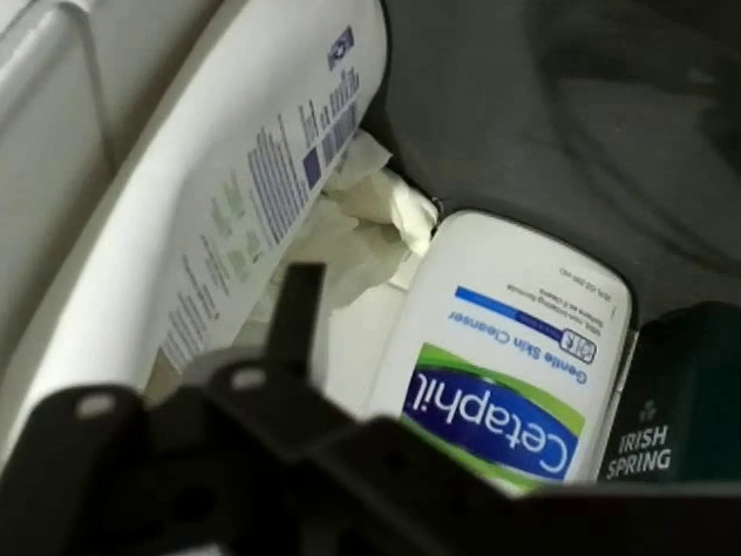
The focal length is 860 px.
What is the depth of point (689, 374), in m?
0.36
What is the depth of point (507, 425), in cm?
34.3
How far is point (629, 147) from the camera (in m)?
0.32
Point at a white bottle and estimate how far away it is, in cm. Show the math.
Location: (512, 323)
Endpoints: (401, 311), (608, 397)
Size in the image = √((608 - 401)² + (397 - 311)²) = 224 px
True size ≈ 9.5 cm
Depth = focal length × true size / size in the image = 860 × 9.5 / 224 = 36.5 cm
